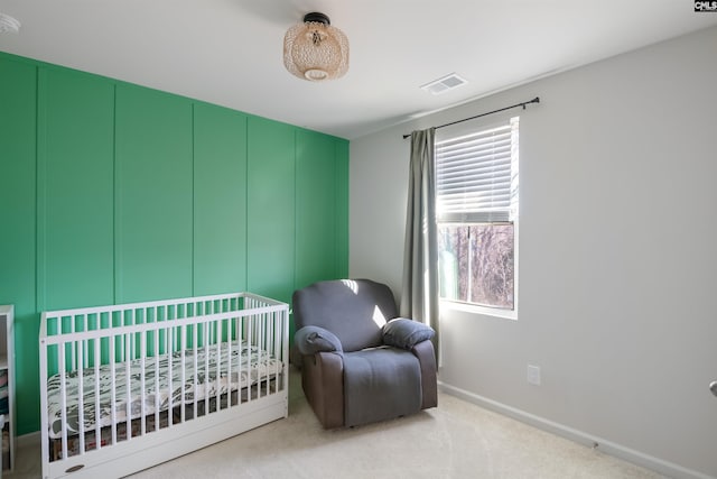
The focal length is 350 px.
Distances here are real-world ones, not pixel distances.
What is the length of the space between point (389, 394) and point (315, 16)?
2341 mm

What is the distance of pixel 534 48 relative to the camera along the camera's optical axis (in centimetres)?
210

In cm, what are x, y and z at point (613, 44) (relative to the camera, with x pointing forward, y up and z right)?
(204, 112, 147)

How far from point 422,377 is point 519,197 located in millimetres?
1506

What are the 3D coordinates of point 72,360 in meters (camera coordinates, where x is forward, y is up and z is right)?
(2.41, -0.82, -1.94)

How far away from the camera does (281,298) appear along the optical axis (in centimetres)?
358

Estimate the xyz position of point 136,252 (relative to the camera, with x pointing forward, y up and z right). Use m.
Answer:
(2.66, -0.10, -1.67)

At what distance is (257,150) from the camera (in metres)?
3.35

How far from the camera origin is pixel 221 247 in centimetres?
312

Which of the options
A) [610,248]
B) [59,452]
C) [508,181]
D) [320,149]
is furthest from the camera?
[320,149]

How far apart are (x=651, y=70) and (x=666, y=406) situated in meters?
1.92

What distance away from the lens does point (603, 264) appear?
223cm

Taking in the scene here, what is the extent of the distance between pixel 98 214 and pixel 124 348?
985mm

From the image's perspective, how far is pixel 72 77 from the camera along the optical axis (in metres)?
2.39

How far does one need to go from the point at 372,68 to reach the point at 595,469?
278 centimetres

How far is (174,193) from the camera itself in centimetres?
284

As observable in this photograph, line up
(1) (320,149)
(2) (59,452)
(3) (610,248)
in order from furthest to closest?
(1) (320,149) > (3) (610,248) > (2) (59,452)

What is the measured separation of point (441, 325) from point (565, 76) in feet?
6.88

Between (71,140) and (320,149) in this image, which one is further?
(320,149)

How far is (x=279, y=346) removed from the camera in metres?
2.65

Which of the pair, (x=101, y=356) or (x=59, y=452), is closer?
(x=59, y=452)

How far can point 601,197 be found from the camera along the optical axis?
2230mm
